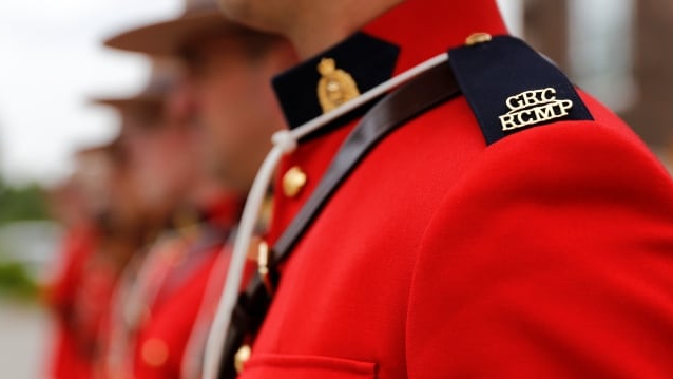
Estimate the camera's range to the gold collar badge at [334, 86]. In cm, please. Answer in a sentence.
That's 121.1 cm.
which is nearer, the brown leather cross strap at [331, 181] or the point at [627, 316]
Answer in a sentence.
The point at [627, 316] is in front.
What distance is the dark blue shoulder epaulette at [513, 87] from the camera at? In cm, please. Tell me briefly.
Looks like 108.4 cm.
In the actual world, the gold collar badge at [334, 86] is how far from the dark navy collar at [347, 59]? In cm, please. Answer in a sentence.
The distance is about 2.5 cm.
